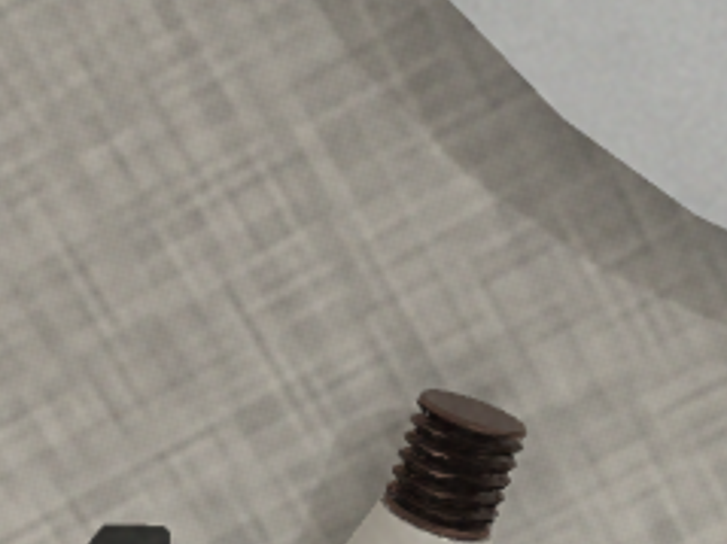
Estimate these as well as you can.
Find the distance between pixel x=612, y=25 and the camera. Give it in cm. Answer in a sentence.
The camera sees pixel x=612, y=25 at a depth of 16.4 centimeters.
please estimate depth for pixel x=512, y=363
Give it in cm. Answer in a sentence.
Pixel x=512, y=363 is at a depth of 18.5 centimeters.
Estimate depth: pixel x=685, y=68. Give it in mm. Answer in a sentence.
Along the camera's viewing axis, pixel x=685, y=68 is 165 millimeters out.
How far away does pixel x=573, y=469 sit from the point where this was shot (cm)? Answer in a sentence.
Pixel x=573, y=469 has a depth from the camera of 18.7 centimeters.
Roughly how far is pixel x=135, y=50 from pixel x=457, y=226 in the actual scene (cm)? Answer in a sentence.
Pixel x=457, y=226 lies at a distance from pixel x=135, y=50 of about 5.4 centimeters.
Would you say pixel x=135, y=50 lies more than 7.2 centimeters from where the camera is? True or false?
True
